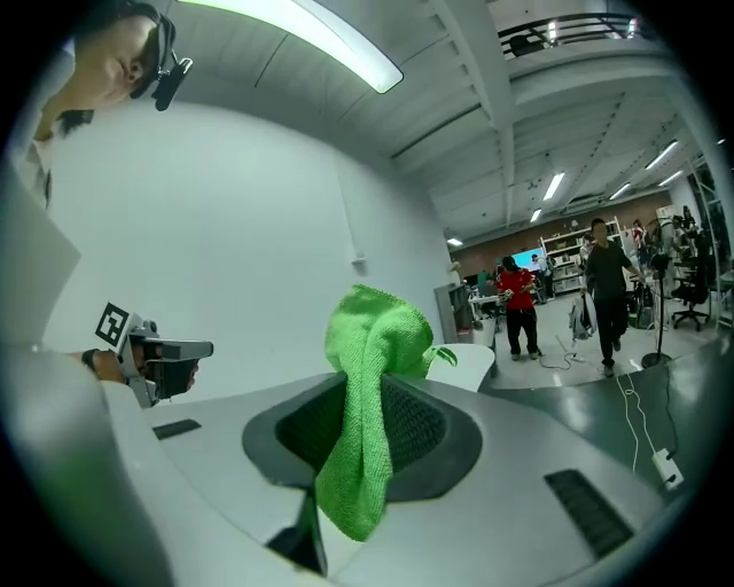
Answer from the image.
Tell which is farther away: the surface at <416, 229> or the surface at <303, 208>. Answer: The surface at <416, 229>
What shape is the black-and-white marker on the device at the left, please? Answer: Square
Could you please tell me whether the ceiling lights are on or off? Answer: They are on
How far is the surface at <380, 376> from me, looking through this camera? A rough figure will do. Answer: Around 103 millimetres
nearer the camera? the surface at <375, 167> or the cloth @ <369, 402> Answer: The cloth @ <369, 402>
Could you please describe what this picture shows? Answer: A fisheye view from a gripper holding a green cloth over a table, with a person in a cap holding another device on the left and people walking or standing in a busy workspace behind.
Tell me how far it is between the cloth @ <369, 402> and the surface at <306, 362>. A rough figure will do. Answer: Around 628 millimetres
